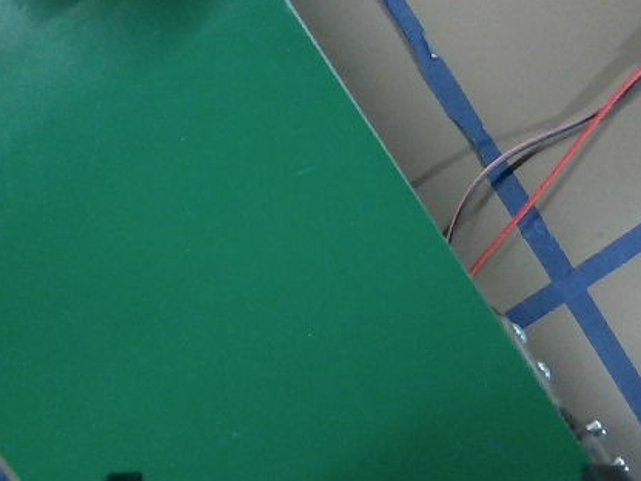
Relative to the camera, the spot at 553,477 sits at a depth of 8.8 in.
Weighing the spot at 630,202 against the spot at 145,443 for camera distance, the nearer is the spot at 145,443.
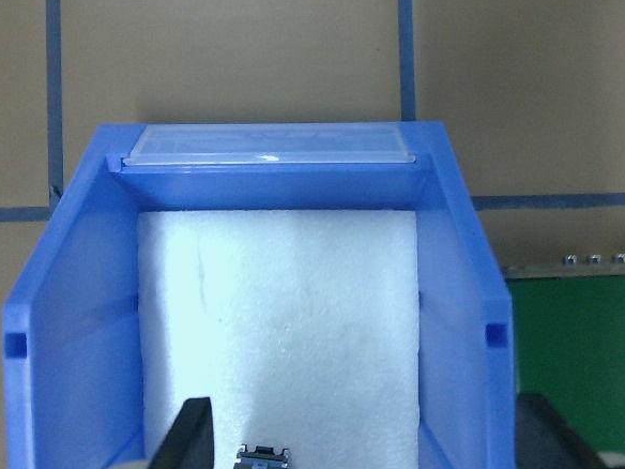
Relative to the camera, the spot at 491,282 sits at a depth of 8.7 in.
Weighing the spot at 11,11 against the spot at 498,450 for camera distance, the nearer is the spot at 498,450.
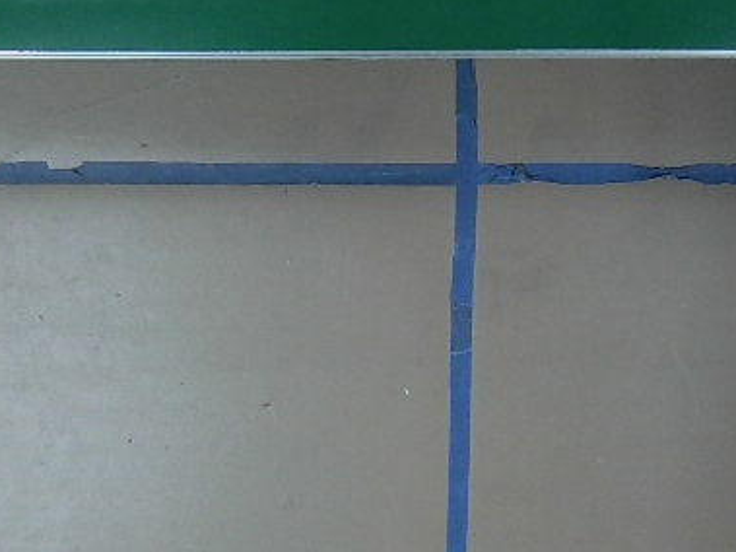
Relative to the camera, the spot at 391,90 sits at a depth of 16.2 in.
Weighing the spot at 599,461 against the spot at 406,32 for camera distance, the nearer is the spot at 406,32.
